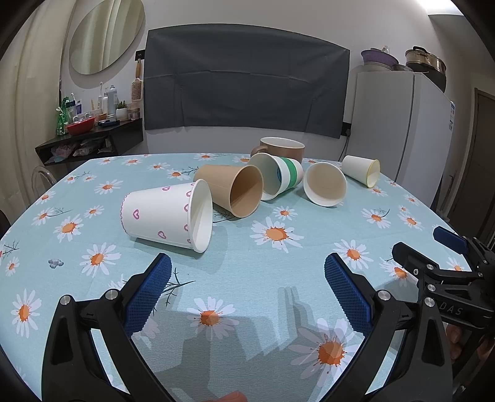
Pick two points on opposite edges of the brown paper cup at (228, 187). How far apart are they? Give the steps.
Physical size ≈ 5.7 cm
Opposite edges: (228, 165), (228, 210)
Size in the image = 210 − 165 = 45 px
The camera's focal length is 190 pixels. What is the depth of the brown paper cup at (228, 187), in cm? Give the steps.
Distance from the camera = focal length × physical size / size in the image = 190 × 5.7 / 45 = 24.1 cm
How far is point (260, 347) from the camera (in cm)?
11.2
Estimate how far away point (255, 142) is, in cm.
102.3
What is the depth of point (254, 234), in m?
0.23
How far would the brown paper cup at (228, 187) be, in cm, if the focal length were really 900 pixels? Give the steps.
Distance from the camera = focal length × physical size / size in the image = 900 × 5.7 / 45 = 114.0 cm
